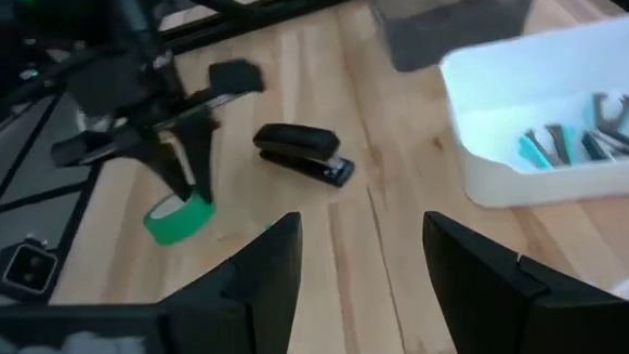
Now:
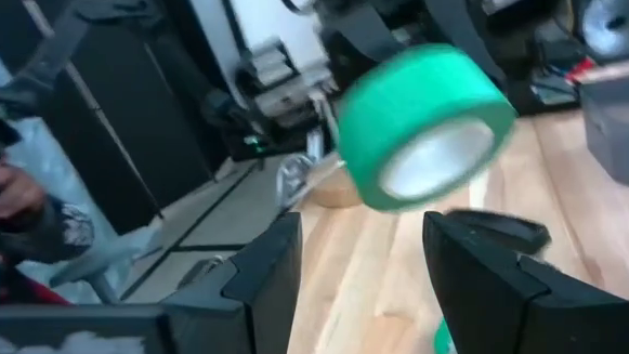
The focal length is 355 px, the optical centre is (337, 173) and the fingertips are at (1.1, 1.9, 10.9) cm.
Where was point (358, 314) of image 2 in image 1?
[198, 247]
